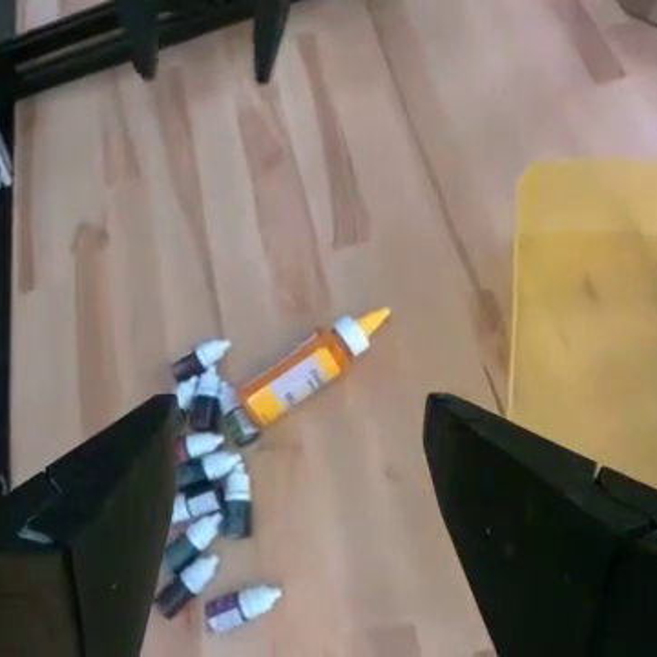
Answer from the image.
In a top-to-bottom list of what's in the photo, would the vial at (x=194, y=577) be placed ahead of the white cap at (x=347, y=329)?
No.
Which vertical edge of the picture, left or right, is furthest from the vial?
Right.
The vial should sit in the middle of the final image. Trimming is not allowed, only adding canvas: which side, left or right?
Left.
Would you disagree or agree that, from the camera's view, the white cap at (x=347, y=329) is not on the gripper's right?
Disagree.
